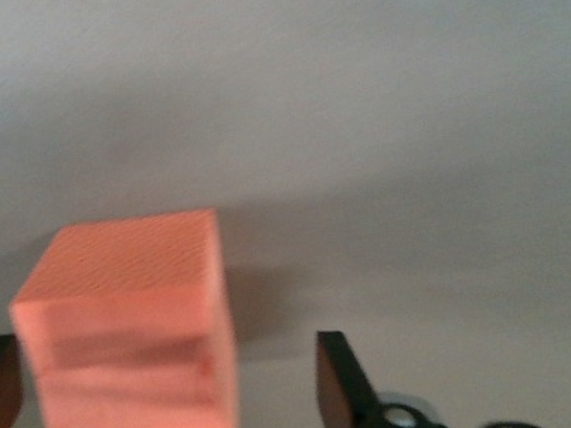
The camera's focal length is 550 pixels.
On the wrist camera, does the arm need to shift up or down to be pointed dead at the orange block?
up
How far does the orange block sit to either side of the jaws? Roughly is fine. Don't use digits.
left: twelve millimetres
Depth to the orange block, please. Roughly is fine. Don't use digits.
one hundred fifty-three millimetres
